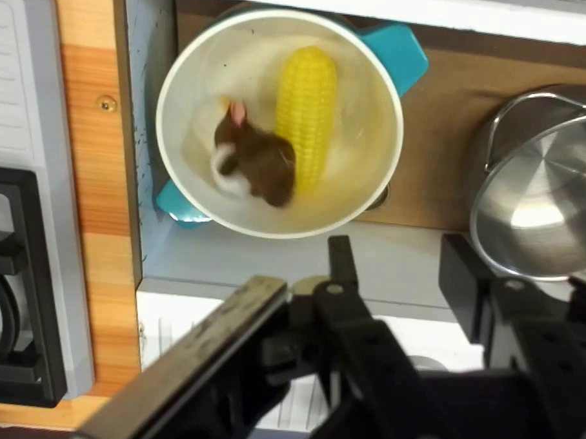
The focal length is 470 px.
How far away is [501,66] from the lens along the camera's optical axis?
0.270 metres

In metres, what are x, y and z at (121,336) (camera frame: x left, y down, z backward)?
(0.095, 0.065, -0.270)

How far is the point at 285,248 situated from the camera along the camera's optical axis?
0.294 m

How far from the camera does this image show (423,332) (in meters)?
0.264

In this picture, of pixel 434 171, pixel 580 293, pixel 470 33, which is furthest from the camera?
pixel 434 171

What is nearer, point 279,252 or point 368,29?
point 368,29

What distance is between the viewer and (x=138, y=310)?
26.1 centimetres

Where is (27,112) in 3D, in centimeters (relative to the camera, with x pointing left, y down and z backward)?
(10.4, -4.2, -19.4)

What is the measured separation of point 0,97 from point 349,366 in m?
0.177

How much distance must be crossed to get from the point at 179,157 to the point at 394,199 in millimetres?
148

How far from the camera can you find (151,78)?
235mm

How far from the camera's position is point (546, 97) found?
256 millimetres

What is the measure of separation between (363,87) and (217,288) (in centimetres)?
13.6

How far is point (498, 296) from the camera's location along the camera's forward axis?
4.60 inches

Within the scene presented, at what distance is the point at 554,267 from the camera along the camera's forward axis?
0.291 m

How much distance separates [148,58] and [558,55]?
0.225 m

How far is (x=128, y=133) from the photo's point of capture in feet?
0.711

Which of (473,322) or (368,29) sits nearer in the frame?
(473,322)

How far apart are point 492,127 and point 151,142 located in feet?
0.582

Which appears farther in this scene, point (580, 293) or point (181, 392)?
point (580, 293)

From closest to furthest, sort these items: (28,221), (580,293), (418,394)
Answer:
1. (418,394)
2. (580,293)
3. (28,221)

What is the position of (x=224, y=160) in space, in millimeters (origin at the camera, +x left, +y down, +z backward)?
(37, -32, -261)
